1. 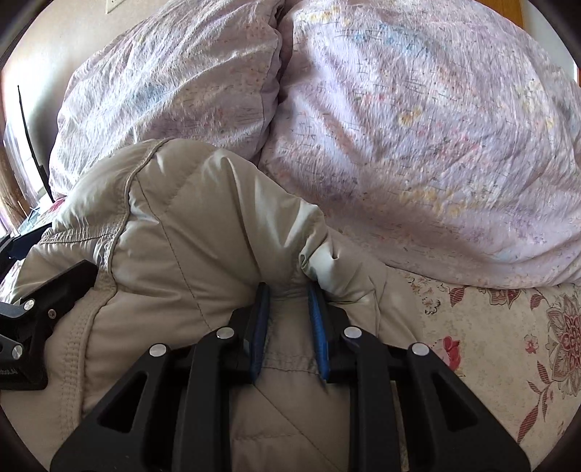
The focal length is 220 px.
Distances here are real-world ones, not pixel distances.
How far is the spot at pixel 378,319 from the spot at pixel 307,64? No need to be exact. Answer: about 8 in
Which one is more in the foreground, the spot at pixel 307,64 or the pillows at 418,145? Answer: the pillows at 418,145
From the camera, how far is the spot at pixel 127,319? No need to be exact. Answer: about 3 in
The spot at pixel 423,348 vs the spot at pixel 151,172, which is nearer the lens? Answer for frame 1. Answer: the spot at pixel 423,348
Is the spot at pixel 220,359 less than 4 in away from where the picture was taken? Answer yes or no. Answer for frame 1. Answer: yes
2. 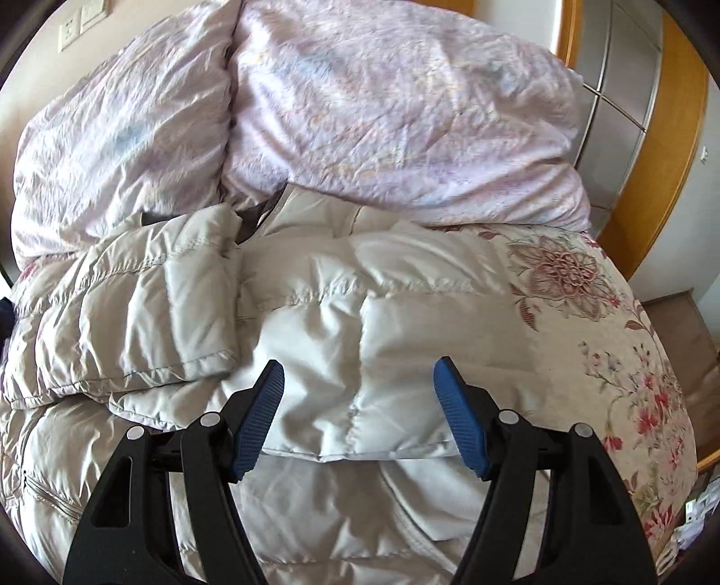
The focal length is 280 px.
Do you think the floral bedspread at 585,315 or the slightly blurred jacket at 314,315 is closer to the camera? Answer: the slightly blurred jacket
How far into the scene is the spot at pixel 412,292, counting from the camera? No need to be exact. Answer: about 7 in
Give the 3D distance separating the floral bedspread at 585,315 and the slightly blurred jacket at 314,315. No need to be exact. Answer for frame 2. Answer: about 12 in
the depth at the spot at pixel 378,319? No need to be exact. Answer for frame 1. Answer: about 4 in
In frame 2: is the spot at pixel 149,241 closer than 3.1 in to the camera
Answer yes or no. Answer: no
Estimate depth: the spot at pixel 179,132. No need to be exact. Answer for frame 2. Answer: about 10 in
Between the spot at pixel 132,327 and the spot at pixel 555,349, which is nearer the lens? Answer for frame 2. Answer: the spot at pixel 132,327
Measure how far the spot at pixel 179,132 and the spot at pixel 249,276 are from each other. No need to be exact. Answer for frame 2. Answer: about 10 in
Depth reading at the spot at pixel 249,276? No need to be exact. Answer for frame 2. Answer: about 8 in
